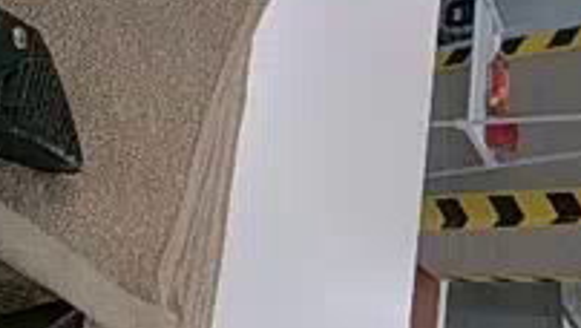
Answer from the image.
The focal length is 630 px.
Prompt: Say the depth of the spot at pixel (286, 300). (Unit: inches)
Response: 13.1 inches

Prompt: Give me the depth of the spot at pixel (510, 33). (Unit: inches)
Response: 93.2 inches

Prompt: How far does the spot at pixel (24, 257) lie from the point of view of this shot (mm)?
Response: 175 millimetres

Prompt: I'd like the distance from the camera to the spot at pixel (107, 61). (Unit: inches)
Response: 9.0 inches

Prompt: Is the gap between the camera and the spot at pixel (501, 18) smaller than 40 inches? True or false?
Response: false

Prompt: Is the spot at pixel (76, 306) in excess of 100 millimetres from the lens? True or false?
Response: true

